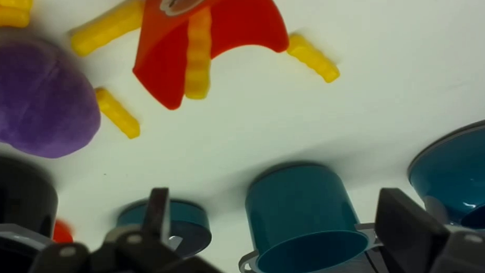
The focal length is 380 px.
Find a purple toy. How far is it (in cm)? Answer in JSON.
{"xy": [27, 95], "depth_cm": 22.4}
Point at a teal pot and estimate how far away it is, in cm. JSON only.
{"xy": [301, 205], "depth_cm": 37.4}
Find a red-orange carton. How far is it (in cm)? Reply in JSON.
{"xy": [233, 22], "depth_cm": 20.4}
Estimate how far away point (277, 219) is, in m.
0.377
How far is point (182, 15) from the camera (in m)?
0.191
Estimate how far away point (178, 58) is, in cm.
21.0
